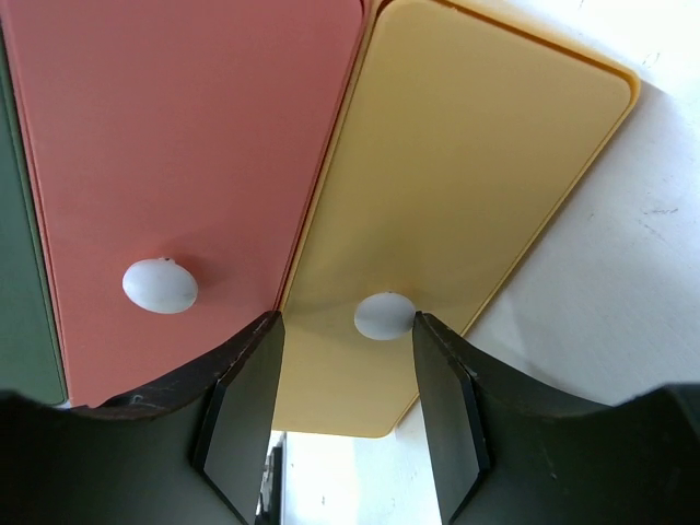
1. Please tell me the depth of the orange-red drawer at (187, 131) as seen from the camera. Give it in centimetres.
~10.3 centimetres.
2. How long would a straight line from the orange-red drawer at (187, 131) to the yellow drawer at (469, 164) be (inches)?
~2.8 inches.
